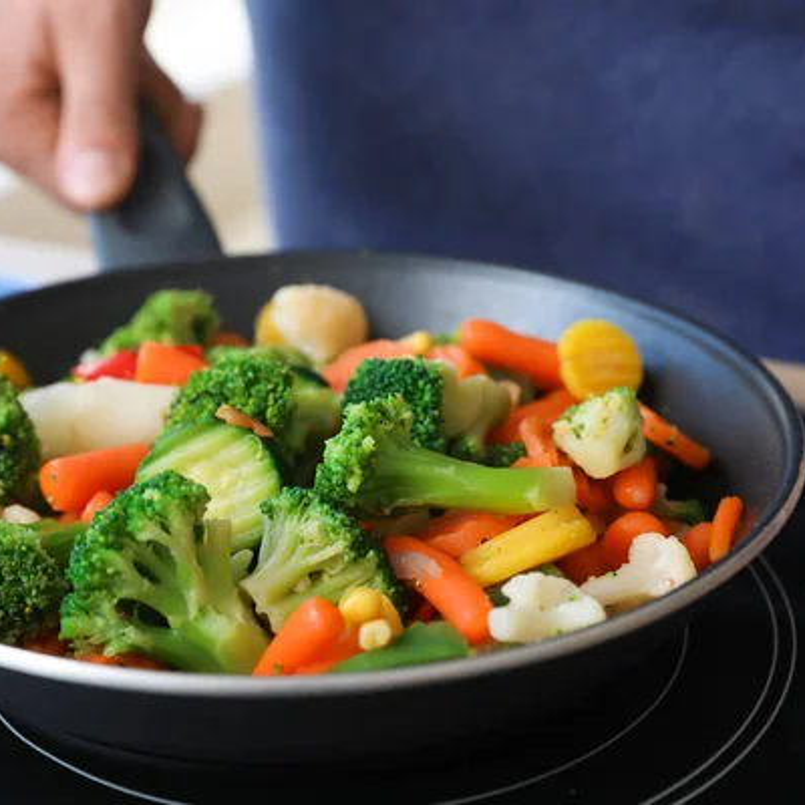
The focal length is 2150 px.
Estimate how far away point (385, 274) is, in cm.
71.1
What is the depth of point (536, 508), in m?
0.55
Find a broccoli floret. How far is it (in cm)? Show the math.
Position in the image: (423, 471)
Edges: (325, 451), (574, 500)
Apparent size = √((574 - 325)² + (500 - 451)²) = 254 px
Real size ≈ 6.5 cm
Depth = focal length · real size / apparent size = 2150 · 6.5 / 254 = 55.0 cm
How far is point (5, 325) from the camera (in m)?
0.69
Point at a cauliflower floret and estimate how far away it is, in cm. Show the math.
Position in the image: (645, 572)
Edges: (588, 594), (689, 552)
Apparent size = √((689 - 588)² + (594 - 552)²) = 109 px
Real size ≈ 2.8 cm
Depth = focal length · real size / apparent size = 2150 · 2.8 / 109 = 55.2 cm
